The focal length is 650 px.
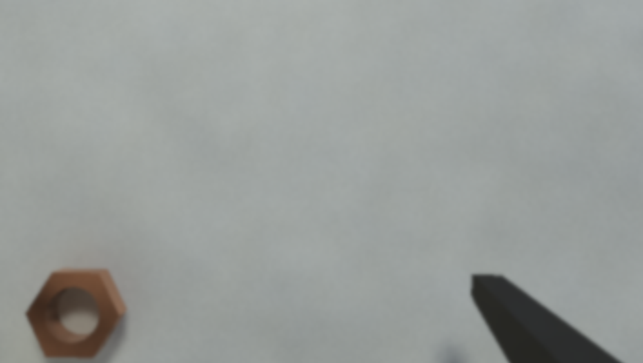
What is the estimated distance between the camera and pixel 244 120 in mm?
141

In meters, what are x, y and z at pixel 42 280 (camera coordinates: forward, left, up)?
(0.136, 0.059, -0.020)

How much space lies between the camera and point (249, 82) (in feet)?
0.47

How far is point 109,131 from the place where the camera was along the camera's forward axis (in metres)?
0.14

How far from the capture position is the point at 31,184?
13.6 cm

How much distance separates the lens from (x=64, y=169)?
13.7cm

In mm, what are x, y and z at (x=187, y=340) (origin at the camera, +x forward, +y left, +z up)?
(139, 28, -32)

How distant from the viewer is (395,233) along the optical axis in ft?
0.47

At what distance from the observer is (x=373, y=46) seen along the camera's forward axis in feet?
0.48

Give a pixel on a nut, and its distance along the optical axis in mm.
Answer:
(53,325), 131 mm

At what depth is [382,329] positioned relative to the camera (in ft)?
0.47
